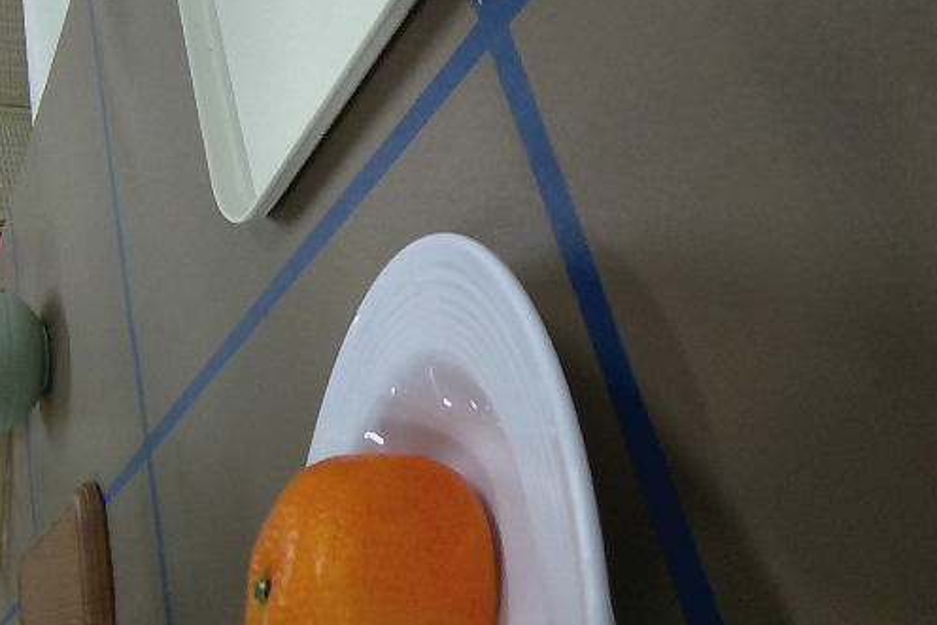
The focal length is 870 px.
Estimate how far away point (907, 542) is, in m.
0.155
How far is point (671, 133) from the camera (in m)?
0.199
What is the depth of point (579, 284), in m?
0.224
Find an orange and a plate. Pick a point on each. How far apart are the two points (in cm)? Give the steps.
Orange: pixel (373, 567), depth ≈ 18.3 cm
Plate: pixel (448, 374), depth ≈ 22.2 cm
Difference in the image plane ≈ 3.7 cm
Depth difference = 22.2 - 18.3 = 3.9 cm
Straight-line distance = sqrt(difference in the image plane^2 + depth difference^2) = sqrt(3.7^2 + 3.9^2) = 5.4 cm
